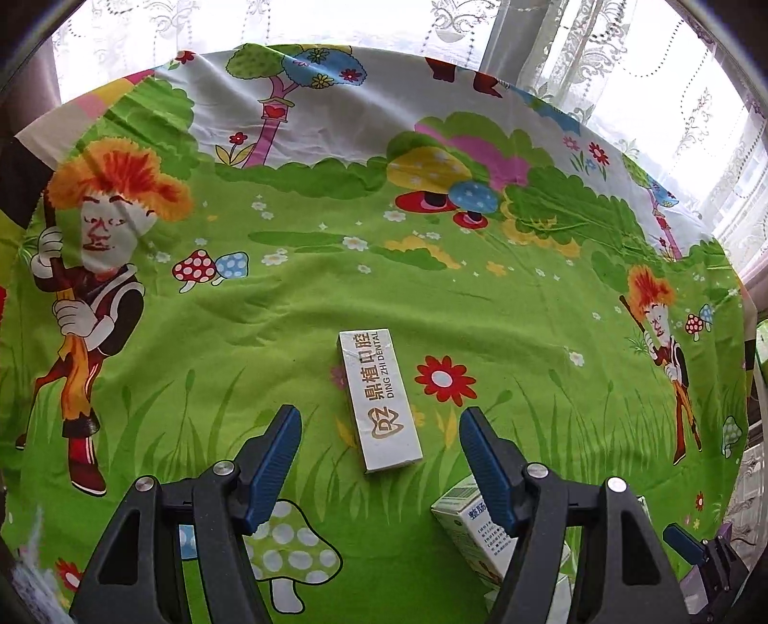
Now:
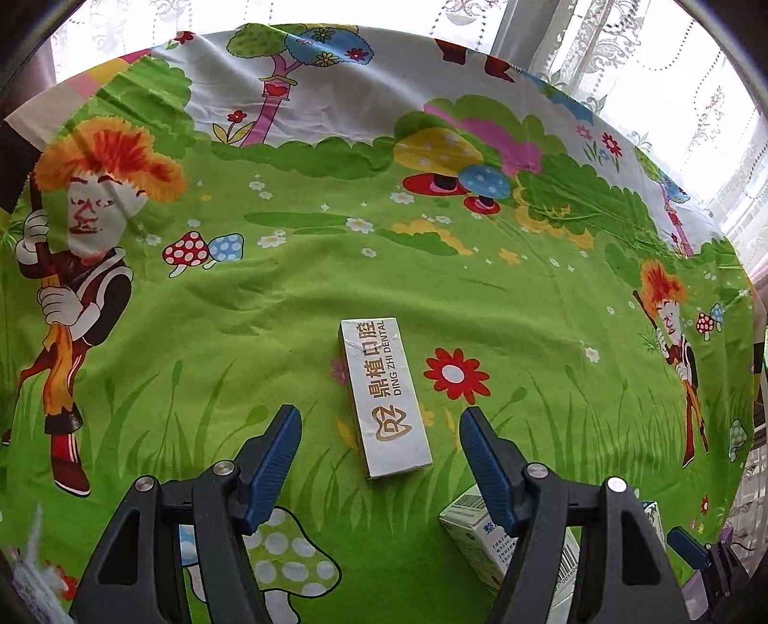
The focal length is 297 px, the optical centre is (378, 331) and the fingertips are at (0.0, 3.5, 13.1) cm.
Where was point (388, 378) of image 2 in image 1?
[382, 383]
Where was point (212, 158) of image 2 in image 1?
[216, 179]
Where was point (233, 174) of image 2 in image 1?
[236, 194]
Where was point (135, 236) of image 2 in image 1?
[146, 253]
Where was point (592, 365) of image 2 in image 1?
[577, 368]
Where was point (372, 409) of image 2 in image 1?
[368, 410]
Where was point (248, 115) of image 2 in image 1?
[249, 137]
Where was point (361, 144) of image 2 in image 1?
[355, 165]
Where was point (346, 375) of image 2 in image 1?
[345, 381]
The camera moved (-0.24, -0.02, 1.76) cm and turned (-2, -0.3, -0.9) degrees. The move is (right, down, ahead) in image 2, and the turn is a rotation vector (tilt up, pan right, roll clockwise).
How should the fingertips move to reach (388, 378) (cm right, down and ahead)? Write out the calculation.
Same point in image 1: (382, 383)
Lens distortion: small
Without the rotation = (382, 383) rotated by (2, 0.3, 0.9) degrees = (383, 372)
Disparity in y = 372 - 378 = -6 px, too small to triangulate
Depth ≈ 13.9 cm
Right of the camera = (x - centre x) * depth / focal length = (388 - 378) * 13.9 / 297 = 0.5 cm
Down from the camera = (y - centre y) * depth / focal length = (378 - 331) * 13.9 / 297 = 2.2 cm
Offset = (right, down, depth) - fingertips = (0.5, 2.2, 13.9) - (0.0, 3.5, 13.1) = (0.5, -1.3, 0.8) cm
Between the fingers? maybe
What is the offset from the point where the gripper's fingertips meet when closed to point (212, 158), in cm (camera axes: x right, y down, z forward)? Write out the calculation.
Same point in image 1: (216, 179)
Lens distortion: too large to triangulate
Depth ≈ 18.5 cm
Right of the camera ≈ -13.7 cm
Down from the camera ≈ -14.3 cm
Offset = (right, down, depth) - fingertips = (-13.7, -14.3, 18.5) - (0.0, 3.5, 13.1) = (-13.7, -17.8, 5.4) cm
Between the fingers? no
